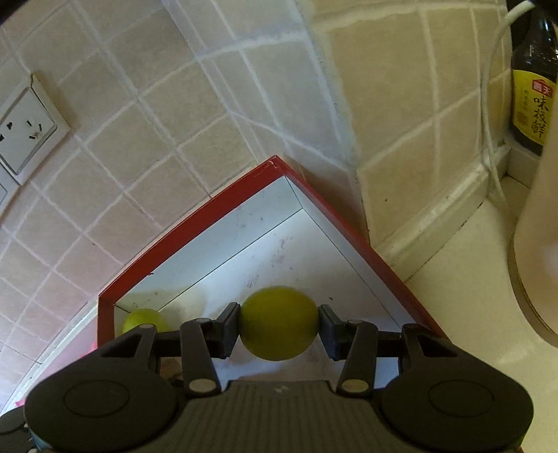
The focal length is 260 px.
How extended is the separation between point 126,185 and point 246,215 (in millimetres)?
146

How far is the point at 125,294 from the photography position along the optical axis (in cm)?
22.8

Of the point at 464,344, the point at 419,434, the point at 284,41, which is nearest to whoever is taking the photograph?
the point at 419,434

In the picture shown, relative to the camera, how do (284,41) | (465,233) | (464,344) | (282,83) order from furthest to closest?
(465,233) > (464,344) > (282,83) > (284,41)

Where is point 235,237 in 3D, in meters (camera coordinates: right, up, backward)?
(-0.041, 0.008, -0.243)

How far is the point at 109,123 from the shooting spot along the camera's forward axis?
20.3 cm

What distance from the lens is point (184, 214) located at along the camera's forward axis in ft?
1.02

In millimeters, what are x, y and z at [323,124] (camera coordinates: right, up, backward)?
(23, 63, -126)

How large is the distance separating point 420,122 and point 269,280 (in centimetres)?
17.0

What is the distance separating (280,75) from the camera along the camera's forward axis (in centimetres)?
12.2

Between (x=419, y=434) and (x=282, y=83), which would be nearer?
(x=419, y=434)

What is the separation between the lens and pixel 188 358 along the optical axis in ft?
0.22

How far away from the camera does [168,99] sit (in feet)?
0.73

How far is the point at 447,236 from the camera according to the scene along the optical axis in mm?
218

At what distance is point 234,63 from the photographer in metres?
0.16

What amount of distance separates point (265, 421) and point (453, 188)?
0.24 meters

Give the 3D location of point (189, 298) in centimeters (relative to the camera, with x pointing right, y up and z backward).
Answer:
(-9.1, -5.4, -25.2)

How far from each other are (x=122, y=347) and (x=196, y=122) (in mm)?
250

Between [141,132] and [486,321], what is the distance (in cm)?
37.6

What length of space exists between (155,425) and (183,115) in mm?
278

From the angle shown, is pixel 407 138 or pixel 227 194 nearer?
pixel 407 138

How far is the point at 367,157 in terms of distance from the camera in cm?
13.0
